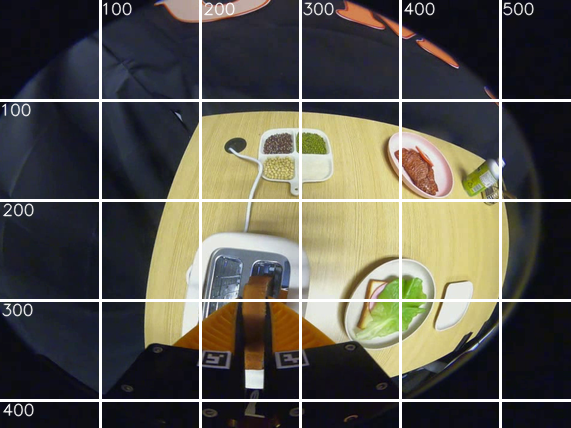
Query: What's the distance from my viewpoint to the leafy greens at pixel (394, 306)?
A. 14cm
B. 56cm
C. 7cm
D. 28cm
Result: D
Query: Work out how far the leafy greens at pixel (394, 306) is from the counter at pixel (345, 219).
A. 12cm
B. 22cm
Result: B
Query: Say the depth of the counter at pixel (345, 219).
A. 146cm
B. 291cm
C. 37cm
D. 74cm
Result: C
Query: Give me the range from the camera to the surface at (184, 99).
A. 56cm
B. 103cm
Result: A
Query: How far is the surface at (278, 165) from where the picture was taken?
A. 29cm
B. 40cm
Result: B
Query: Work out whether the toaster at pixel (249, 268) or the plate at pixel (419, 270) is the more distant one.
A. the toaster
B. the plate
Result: B
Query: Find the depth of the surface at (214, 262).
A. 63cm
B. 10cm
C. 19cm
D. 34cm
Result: C
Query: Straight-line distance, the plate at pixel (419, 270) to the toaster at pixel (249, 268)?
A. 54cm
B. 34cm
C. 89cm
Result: B
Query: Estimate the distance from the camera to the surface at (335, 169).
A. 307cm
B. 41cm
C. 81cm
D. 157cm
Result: B
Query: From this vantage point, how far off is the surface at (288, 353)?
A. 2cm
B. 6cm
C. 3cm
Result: B
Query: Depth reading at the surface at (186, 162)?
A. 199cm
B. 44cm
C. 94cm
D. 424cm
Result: B
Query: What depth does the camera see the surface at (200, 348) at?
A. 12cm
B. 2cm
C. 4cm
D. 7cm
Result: D
